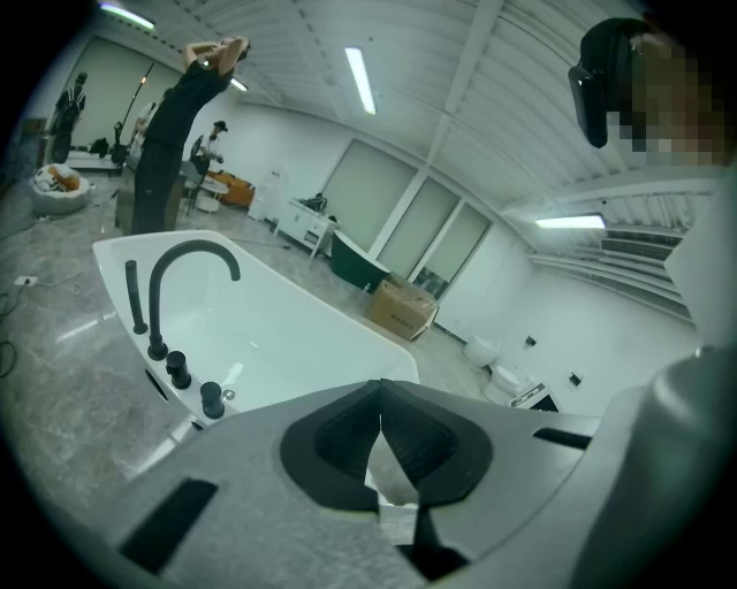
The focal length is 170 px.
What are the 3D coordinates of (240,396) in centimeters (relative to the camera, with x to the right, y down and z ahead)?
(-64.1, 48.3, 62.8)

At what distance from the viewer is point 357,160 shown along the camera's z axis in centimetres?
310.8

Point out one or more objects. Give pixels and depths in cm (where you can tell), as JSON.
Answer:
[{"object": "person", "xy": [174, 128]}, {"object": "bathtub", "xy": [275, 334], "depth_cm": 87.6}]

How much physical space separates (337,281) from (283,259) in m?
0.916

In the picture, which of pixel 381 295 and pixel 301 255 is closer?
pixel 381 295

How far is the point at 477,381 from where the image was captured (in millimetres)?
2393

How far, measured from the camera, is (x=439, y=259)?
11.497 ft

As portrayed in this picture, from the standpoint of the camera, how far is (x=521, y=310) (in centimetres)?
309.4

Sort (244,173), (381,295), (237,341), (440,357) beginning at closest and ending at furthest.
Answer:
(237,341) → (381,295) → (440,357) → (244,173)

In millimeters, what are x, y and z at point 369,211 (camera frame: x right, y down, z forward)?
(-145, -1707, 3363)

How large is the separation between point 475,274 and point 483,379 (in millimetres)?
2109

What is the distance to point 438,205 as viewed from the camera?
10.547 ft

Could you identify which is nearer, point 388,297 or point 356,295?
point 388,297

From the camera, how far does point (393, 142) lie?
8.852 feet

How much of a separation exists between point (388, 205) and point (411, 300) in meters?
2.196

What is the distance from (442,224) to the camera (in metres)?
3.312

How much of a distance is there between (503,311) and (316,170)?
5.157 metres

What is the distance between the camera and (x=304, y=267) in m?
2.586
